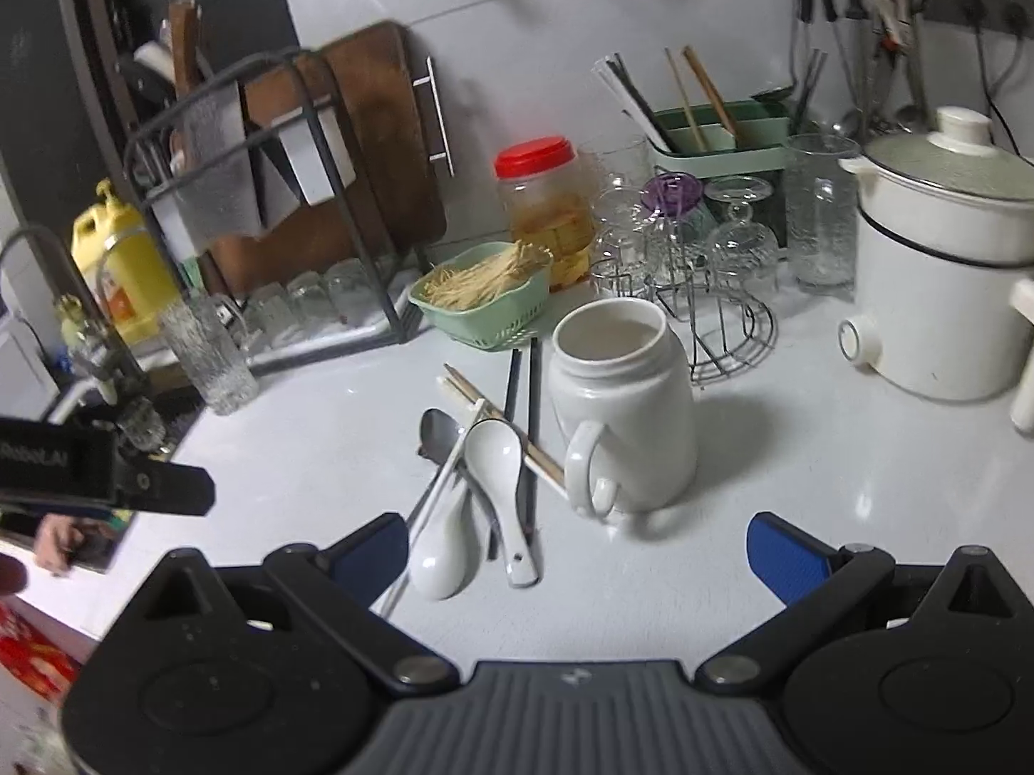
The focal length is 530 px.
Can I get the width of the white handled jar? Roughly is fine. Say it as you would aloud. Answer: Three inches.
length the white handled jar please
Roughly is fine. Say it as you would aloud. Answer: Six inches.
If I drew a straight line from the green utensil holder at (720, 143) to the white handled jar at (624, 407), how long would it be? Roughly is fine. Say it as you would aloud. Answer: Sixteen inches.
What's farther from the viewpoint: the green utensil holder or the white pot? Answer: The green utensil holder.
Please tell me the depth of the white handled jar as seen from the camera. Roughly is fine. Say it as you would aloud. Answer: Eleven inches.
